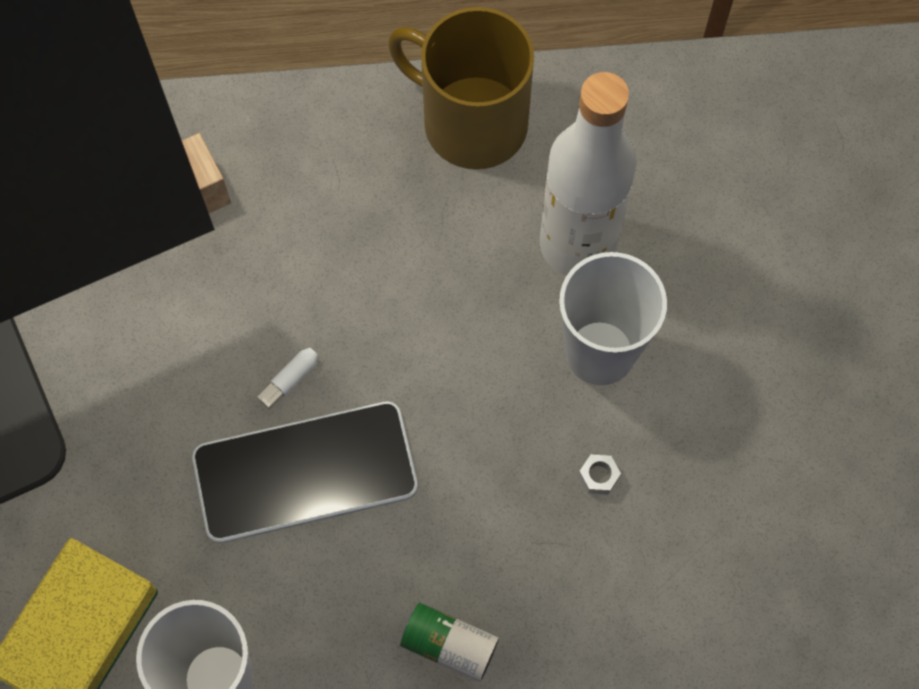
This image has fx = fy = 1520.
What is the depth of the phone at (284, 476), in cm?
110.1
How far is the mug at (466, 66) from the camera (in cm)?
119.5
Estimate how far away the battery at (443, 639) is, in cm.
103.6
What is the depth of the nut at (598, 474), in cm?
114.0
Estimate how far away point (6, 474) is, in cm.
110.0
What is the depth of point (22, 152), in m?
0.865
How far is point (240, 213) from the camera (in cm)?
118.1
